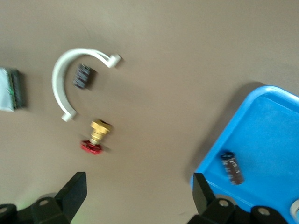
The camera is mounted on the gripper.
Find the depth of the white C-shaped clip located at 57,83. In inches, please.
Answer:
The depth is 16.0 inches.
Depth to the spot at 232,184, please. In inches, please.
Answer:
I'd estimate 15.4 inches.
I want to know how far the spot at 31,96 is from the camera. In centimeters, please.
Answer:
Looks like 45.1 centimeters.
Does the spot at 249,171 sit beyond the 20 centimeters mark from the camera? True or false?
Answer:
true
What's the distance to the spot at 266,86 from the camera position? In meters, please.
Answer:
0.301 meters, roughly.
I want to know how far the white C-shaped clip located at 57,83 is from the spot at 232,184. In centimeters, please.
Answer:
44.6 centimeters
